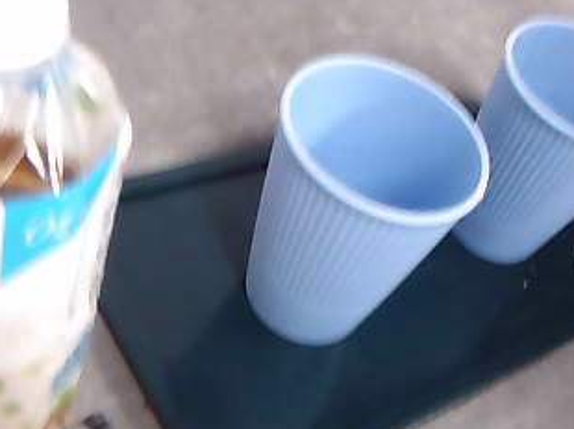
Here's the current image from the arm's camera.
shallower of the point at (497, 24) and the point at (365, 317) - the point at (365, 317)
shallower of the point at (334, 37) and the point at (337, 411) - the point at (337, 411)
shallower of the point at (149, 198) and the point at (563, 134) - the point at (563, 134)
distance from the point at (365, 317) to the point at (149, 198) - 12 cm
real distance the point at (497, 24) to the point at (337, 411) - 34 cm
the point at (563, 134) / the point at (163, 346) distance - 19 cm
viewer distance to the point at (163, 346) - 35 cm
